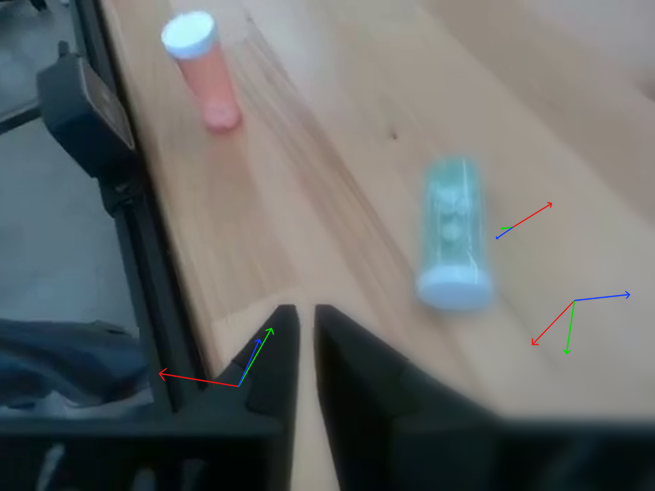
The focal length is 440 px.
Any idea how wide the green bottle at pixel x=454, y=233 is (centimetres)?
2.4 cm
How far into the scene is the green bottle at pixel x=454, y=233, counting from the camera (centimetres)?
17.3 cm
